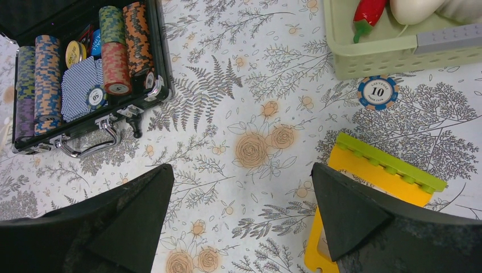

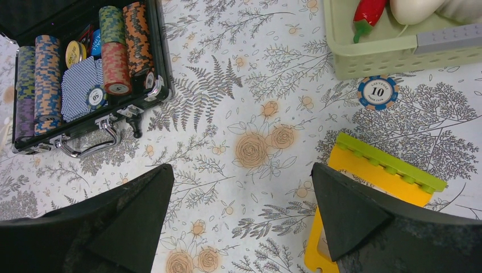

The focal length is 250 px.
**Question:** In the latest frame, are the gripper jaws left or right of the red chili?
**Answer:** left

